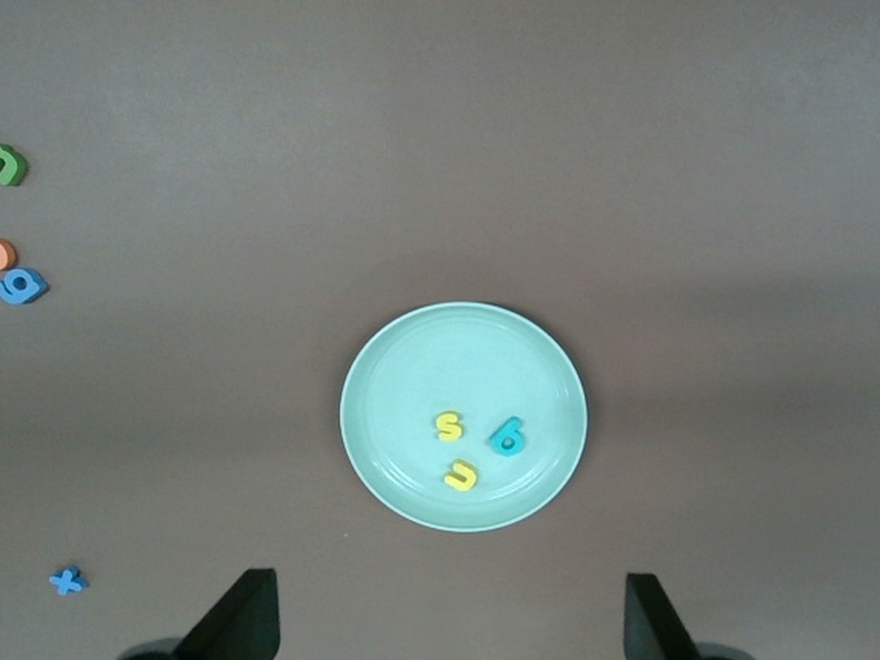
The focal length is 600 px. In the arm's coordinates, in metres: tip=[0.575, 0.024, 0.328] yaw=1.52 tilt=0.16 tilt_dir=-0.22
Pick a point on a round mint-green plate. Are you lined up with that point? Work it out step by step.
Round mint-green plate: at (477, 360)
Where the gripper would land: (488, 335)
Error right in the image ≈ -0.009 m
Error up in the image ≈ -0.021 m
Image right, in the arm's axes = (cos(yaw), sin(yaw)) = (cos(1.52), sin(1.52)) = (0.051, 0.999)
Image up, in the arm's axes = (-sin(yaw), cos(yaw)) = (-0.999, 0.051)
Move = error right × image right + error up × image up = -0.009 × (0.051, 0.999) + (-0.021) × (-0.999, 0.051) = (0.021, -0.010) m
Target = tip + move = (0.575, 0.024) + (0.021, -0.010) = (0.596, 0.014) m
Distance to move = √(0.021² + (-0.010)²) = 0.023 m
Lined up (within 0.02 m)? 0.023 ≥ 0.02, so no
